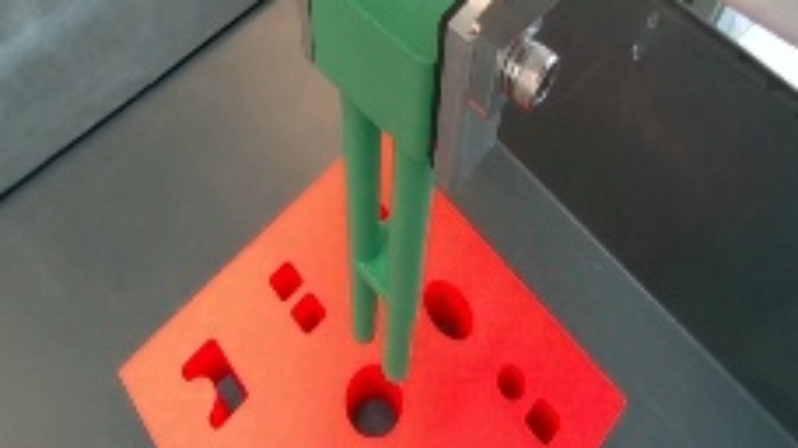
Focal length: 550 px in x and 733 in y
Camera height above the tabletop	15.1in.
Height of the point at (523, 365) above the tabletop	1.9in.
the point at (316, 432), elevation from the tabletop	1.9in.
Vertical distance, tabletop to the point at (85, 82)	0.9in.
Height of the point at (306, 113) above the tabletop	0.0in.
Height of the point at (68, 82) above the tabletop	1.1in.
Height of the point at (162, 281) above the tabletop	0.0in.
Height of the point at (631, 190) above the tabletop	2.1in.
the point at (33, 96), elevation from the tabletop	1.2in.
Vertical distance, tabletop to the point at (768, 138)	5.5in.
